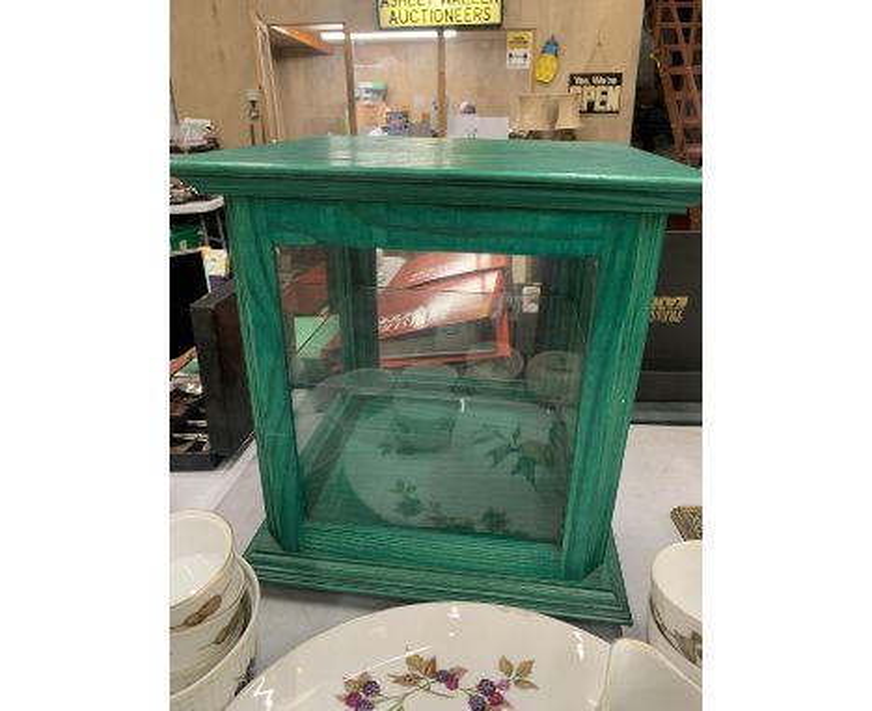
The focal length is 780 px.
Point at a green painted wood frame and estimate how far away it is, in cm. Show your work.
Position in the image: (449, 229)
Opposite edges: (423, 144), (479, 598)
Span in pixels = sqrt((479 - 423)^2 + (598 - 144)^2) = 457 px
True span: about 40.2 cm
Depth = focal length * true span / span in pixels = 780 * 40.2 / 457 = 68.6 cm
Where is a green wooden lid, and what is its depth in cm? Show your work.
Position in the image: (449, 174)
Opposite edges: (170, 166), (699, 181)
Span in pixels = sqrt((699 - 170)^2 + (181 - 166)^2) = 529 px
True span: about 43.4 cm
Depth = focal length * true span / span in pixels = 780 * 43.4 / 529 = 64.0 cm
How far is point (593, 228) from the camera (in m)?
0.64
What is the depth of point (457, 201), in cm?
63.6
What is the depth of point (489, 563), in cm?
78.9
